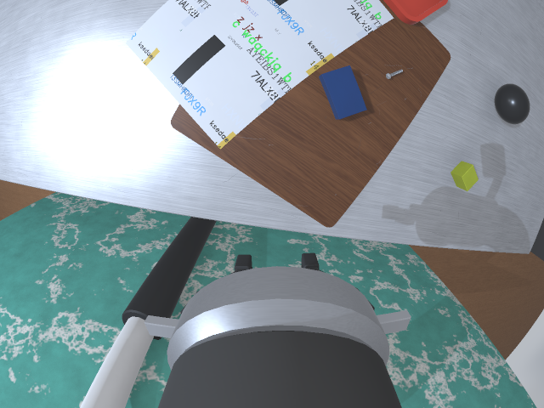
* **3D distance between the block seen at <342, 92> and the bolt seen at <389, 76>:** 7.4 cm
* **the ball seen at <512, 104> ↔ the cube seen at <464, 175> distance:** 14.6 cm
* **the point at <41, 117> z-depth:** 26.4 cm
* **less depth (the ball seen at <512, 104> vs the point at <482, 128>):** the ball seen at <512, 104>
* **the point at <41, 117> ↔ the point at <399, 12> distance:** 57.4 cm
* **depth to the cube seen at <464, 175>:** 27.4 cm
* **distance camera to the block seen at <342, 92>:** 25.2 cm
